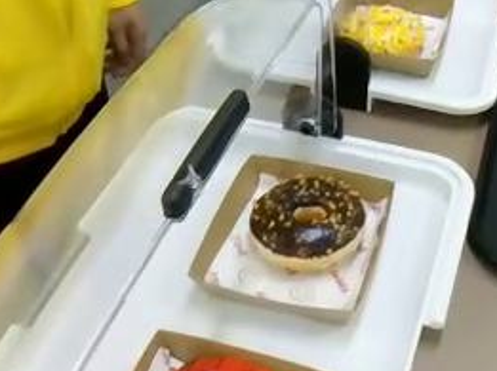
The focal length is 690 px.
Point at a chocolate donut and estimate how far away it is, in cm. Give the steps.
Location: (307, 223)
Opposite edges: (250, 223), (362, 223)
Size in pixels = 362 − 250 = 112 px
Physical size ≈ 9.0 cm
Distance from the camera = focal length × physical size ÷ size in pixels = 690 × 9.0 ÷ 112 = 55.4 cm
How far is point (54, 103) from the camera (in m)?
0.635
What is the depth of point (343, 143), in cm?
61.7
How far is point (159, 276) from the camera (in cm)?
54.2
